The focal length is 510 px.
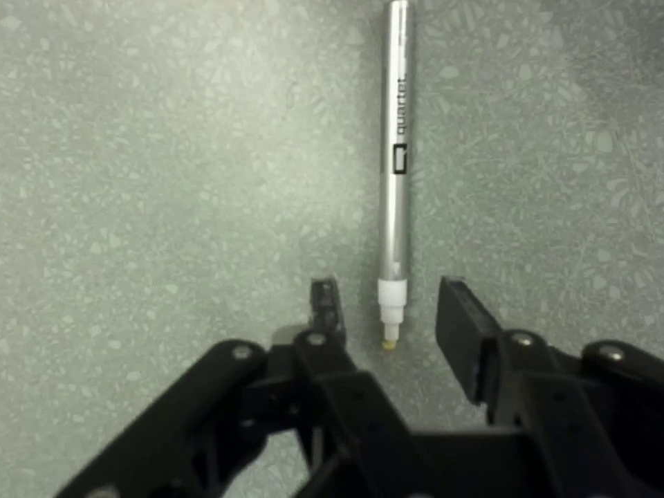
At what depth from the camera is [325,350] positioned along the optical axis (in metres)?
0.122

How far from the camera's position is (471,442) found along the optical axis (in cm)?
9.5

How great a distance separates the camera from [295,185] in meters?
0.200

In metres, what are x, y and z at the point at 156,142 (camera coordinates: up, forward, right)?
(0.043, 0.201, -0.071)

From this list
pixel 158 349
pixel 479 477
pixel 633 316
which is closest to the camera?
pixel 479 477

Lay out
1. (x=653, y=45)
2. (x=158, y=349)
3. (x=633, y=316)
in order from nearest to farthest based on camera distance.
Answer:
(x=653, y=45) → (x=633, y=316) → (x=158, y=349)

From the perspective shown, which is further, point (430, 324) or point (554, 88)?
point (430, 324)

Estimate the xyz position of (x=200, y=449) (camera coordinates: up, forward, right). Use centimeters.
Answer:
(-3.7, 9.3, -2.4)

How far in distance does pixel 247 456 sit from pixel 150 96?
14.5 centimetres

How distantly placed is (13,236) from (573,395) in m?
0.221

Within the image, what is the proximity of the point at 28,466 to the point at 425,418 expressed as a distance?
194 millimetres

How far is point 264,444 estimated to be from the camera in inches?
4.76

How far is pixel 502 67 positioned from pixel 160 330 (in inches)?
6.79

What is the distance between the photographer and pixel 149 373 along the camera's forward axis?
0.224 m

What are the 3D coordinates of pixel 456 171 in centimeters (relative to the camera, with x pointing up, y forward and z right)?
(2.9, 19.5, 4.6)

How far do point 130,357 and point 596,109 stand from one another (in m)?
0.212

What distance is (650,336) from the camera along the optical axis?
0.202 metres

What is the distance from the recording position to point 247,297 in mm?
212

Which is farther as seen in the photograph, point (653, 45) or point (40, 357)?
point (40, 357)

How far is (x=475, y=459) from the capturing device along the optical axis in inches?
3.59

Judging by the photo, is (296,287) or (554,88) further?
(296,287)

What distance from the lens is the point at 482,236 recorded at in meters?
0.199

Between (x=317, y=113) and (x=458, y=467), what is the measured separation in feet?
0.461
